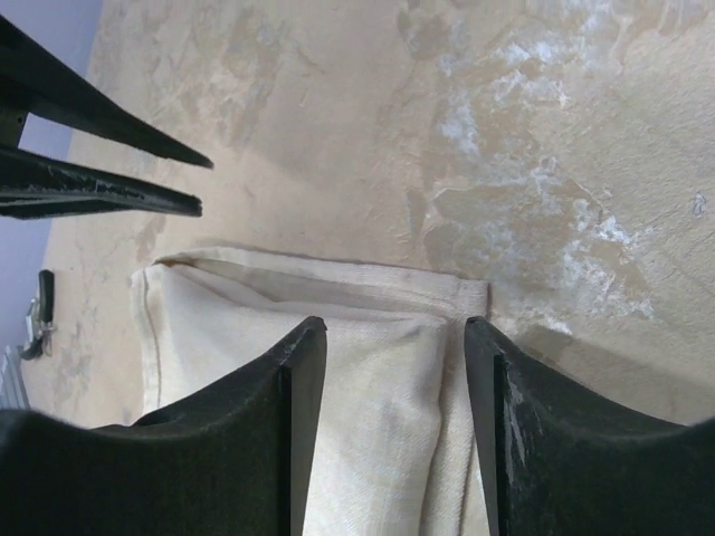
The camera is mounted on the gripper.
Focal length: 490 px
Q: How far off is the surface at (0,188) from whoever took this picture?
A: 17 centimetres
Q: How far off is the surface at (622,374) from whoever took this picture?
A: 13 centimetres
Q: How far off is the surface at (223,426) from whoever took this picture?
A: 7 centimetres
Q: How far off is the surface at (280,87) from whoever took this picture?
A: 27 centimetres
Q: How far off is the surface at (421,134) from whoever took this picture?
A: 19 centimetres
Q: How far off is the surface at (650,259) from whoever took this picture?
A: 13 centimetres
